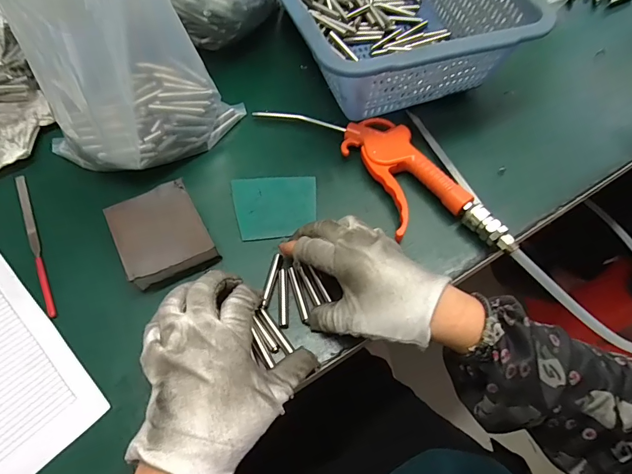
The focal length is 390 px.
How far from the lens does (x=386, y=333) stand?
0.847 feet

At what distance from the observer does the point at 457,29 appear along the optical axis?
458 mm

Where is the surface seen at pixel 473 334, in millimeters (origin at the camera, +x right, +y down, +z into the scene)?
(100, 62, 243)

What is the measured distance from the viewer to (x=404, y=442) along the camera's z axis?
49.4cm

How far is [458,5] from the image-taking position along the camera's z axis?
44.7 centimetres

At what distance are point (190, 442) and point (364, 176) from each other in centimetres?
26.2

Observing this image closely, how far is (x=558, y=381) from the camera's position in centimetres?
23.5

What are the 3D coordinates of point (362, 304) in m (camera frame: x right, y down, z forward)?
(0.032, 0.046, 0.263)

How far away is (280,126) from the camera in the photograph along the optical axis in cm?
41.8

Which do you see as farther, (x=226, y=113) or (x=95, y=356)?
(x=226, y=113)

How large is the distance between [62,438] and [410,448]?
0.387 meters

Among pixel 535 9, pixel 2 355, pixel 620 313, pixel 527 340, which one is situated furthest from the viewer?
pixel 620 313

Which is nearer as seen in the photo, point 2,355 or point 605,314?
point 2,355

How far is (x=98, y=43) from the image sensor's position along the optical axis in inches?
10.25

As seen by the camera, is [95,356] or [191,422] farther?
[95,356]

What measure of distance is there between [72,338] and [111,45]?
0.217 meters

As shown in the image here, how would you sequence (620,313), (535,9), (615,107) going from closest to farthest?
1. (535,9)
2. (615,107)
3. (620,313)

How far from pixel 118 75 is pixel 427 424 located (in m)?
0.499

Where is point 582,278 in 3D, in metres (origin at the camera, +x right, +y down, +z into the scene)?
(0.576, 0.091, 0.819)

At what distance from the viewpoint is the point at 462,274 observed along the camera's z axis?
12.98 inches

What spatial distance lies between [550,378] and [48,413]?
337 millimetres

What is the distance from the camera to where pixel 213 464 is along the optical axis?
9.01 inches

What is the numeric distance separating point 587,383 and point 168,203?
0.337 m
